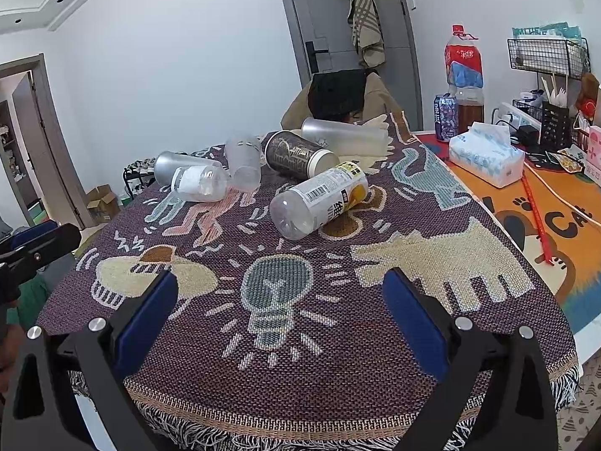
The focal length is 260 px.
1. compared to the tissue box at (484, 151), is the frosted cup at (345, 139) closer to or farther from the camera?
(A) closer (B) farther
(B)
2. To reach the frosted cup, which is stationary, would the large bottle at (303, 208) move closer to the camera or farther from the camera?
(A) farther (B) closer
(A)
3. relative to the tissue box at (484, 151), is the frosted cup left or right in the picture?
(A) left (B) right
(A)
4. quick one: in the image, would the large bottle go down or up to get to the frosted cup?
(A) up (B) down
(A)
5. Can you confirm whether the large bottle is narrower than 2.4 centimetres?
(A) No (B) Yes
(A)
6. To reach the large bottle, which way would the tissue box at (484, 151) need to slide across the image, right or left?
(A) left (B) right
(A)
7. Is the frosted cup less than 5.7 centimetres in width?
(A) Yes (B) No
(B)
